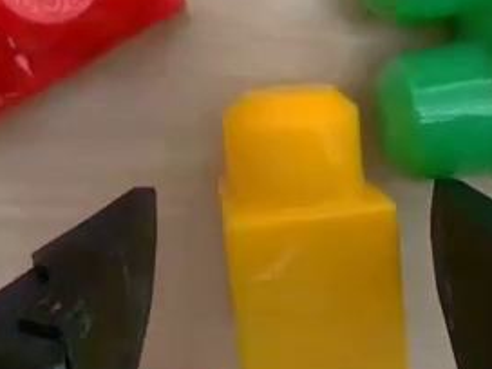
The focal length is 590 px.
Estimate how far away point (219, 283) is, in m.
0.145
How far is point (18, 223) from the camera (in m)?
0.140
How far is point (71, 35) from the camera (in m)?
0.102
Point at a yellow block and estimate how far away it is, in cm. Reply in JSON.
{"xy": [312, 228], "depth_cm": 11.0}
